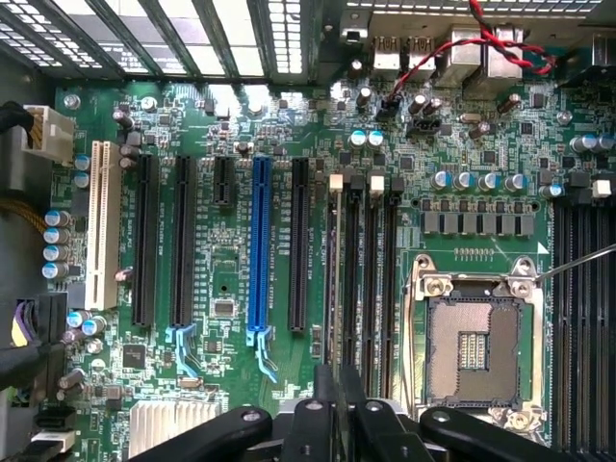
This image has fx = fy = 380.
Input: How far from the bare processor socket seen at (473, 348) is the green motherboard seen at (463, 164)?
Output: 0.101 m
Input: how far the spot at pixel (533, 354) from the spot at pixel (245, 96)
Output: 0.211 m
Input: Determine whether the green motherboard seen at (463, 164) is located at a distance greater than 0.26 m from the camera. Answer yes or no.
Output: No
Input: Compute the norm of the vector from the spot at pixel (213, 382) to the spot at pixel (276, 335).
Output: 0.042 m
Input: Guess how far the bare processor socket seen at (473, 348) is from the lens.
Output: 0.203 m
Input: depth of the spot at pixel (213, 382)
Output: 0.203 m
